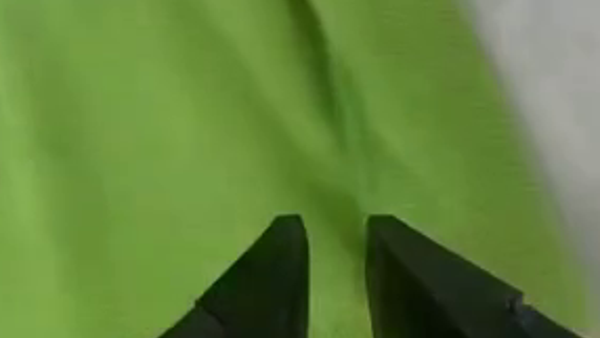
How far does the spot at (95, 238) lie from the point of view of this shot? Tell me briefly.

Along the camera's viewing axis, the spot at (95, 238) is 7.3 in out.

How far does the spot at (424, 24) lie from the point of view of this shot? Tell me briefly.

Along the camera's viewing axis, the spot at (424, 24) is 6.1 in out.

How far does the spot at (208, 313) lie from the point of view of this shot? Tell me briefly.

Along the camera's viewing axis, the spot at (208, 313) is 2.8 in out.

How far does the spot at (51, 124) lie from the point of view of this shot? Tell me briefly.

Along the camera's viewing axis, the spot at (51, 124) is 7.6 in out.

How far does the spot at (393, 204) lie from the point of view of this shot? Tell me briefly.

Along the camera's viewing axis, the spot at (393, 204) is 6.1 in out.

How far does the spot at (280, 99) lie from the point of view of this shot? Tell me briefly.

Along the camera's viewing axis, the spot at (280, 99) is 6.7 in out.

